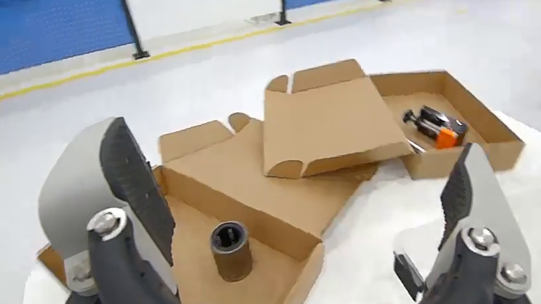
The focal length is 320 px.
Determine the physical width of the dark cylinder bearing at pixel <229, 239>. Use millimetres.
46

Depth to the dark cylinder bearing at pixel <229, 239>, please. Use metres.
0.439

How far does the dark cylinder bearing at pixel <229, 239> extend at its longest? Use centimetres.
8.1

